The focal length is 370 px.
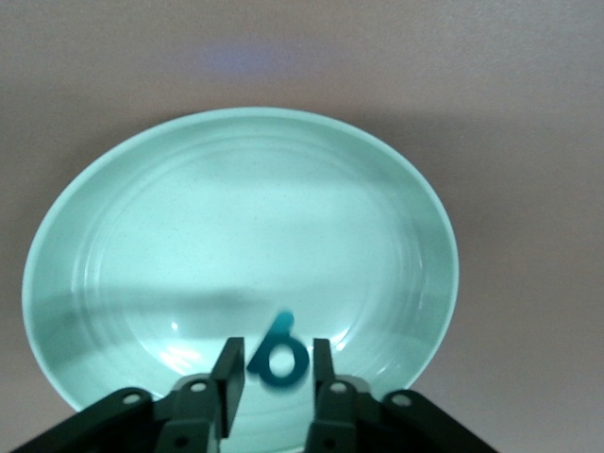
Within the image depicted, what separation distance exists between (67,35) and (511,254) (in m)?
0.244

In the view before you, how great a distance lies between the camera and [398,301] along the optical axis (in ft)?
0.661

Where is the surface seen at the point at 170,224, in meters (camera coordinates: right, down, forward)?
(-0.061, -0.002, 0.165)

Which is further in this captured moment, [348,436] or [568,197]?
[568,197]

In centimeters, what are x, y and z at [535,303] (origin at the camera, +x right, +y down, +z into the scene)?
(15.2, 4.9, 23.7)

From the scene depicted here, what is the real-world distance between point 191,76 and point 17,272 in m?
0.122

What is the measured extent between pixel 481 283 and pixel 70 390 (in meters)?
0.229

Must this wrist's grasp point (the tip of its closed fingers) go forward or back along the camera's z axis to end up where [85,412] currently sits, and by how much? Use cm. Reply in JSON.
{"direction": "back", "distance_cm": 5.9}

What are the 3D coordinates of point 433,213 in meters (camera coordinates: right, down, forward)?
(0.059, -0.007, 0.166)

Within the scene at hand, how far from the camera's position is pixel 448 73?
16.6 cm

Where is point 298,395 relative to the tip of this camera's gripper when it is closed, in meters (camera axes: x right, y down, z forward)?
(0.007, 0.043, 0.058)

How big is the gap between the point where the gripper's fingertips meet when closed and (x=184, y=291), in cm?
5.9

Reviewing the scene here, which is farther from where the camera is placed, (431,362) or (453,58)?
(431,362)

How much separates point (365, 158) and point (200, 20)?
0.085 m

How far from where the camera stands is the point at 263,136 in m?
0.151

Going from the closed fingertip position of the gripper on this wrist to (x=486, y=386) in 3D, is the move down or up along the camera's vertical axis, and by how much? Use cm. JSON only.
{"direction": "down", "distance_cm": 5.6}

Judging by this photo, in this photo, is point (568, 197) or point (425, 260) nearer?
point (425, 260)

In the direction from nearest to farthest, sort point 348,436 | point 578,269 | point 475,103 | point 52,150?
point 348,436 < point 52,150 < point 475,103 < point 578,269

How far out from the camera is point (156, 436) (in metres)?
0.104

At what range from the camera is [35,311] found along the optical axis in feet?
0.499

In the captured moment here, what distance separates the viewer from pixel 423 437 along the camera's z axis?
9.4cm

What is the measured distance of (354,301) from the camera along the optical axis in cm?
20.3

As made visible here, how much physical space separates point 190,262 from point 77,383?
8.0cm

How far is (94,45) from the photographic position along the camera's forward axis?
0.451ft

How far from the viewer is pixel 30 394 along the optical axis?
197 mm

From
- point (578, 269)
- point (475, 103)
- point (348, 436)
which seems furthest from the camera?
point (578, 269)

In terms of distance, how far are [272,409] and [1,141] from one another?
0.193m
